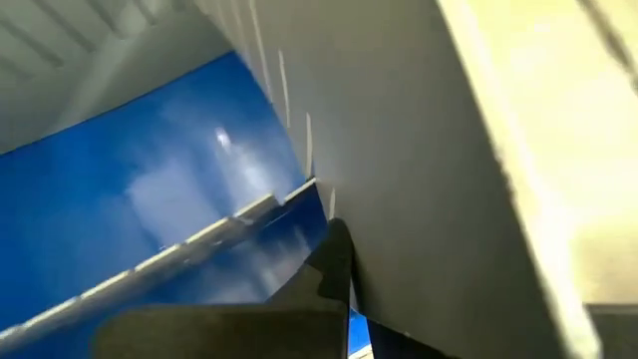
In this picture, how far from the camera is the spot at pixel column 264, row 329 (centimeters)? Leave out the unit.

3

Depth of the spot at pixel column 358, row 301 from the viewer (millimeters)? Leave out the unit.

91

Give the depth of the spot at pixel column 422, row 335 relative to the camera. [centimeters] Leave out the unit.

5

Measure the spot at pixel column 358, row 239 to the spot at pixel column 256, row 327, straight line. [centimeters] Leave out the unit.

5

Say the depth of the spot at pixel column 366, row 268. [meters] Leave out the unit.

0.08

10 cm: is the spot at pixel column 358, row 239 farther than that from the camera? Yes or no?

no

